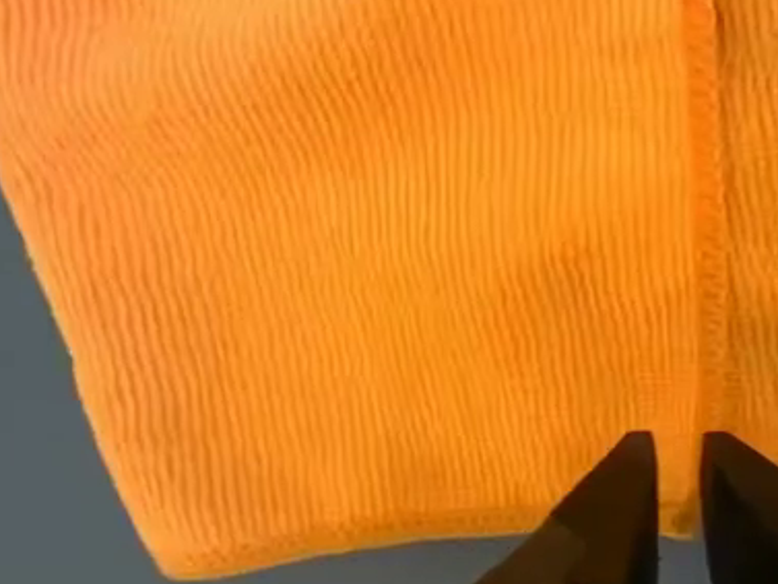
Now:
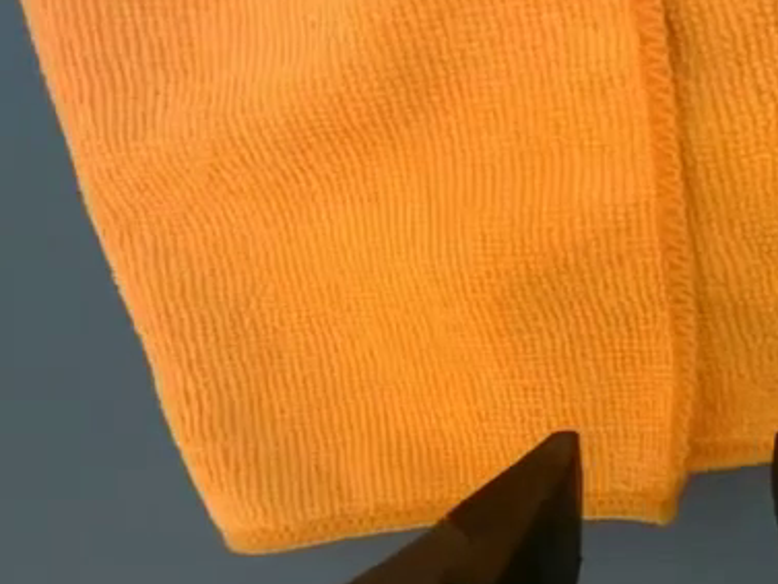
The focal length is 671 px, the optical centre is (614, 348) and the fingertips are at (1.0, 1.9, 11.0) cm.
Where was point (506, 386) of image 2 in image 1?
[504, 386]
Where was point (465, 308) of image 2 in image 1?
[461, 296]
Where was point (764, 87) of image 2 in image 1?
out of view
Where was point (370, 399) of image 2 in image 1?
[345, 398]
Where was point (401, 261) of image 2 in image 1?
[388, 239]
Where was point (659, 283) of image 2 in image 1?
[688, 274]
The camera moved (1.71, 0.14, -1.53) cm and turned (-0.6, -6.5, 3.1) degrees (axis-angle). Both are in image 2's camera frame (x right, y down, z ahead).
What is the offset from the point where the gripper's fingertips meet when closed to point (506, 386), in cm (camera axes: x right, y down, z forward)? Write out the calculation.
In image 1: (504, 386)
Lens distortion: small
Corrected for the turn = (504, 386) rotated by (0.6, 6.5, -3.1) degrees = (583, 382)
Shift in x = 583 - 506 = 77 px
Pixels from centre = 583 - 614 = -31 px
Depth = (focal length · move right - pixels from centre · move ahead) / shift = (671 · 1.71 - (-31) · (-1.53)) / 77 = (1147.41 - 47.43) / 77 = 1099.98 / 77 = 14.3 cm
Right of the camera = (x - centre x) · depth / focal length = (506 - 614) · 14.3 / 671 = -2.3 cm
Down from the camera = (y - centre y) · depth / focal length = (386 - 348) · 14.3 / 671 = 0.8 cm
Offset = (right, down, depth) - fingertips = (-2.3, 0.8, 14.3) - (1.0, 1.9, 11.0) = (-3.3, -1.1, 3.3) cm
Would the fingertips close on that exact spot? no
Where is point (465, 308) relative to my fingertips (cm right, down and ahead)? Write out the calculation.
In image 1: (461, 296)
Lens distortion: small
Corrected for the turn = (461, 296) rotated by (0.6, 6.5, -3.1) degrees = (537, 296)
Shift in x = 537 - 465 = 72 px
Pixels from centre = 537 - 614 = -77 px
Depth = (focal length · move right - pixels from centre · move ahead) / shift = (671 · 1.71 - (-77) · (-1.53)) / 72 = (1147.41 - 117.81) / 72 = 1029.6 / 72 = 14.3 cm
Right of the camera = (x - centre x) · depth / focal length = (465 - 614) · 14.3 / 671 = -3.2 cm
Down from the camera = (y - centre y) · depth / focal length = (308 - 348) · 14.3 / 671 = -0.9 cm
Offset = (right, down, depth) - fingertips = (-3.2, -0.9, 14.3) - (1.0, 1.9, 11.0) = (-4.2, -2.8, 3.3) cm
Would the fingertips close on that exact spot? no
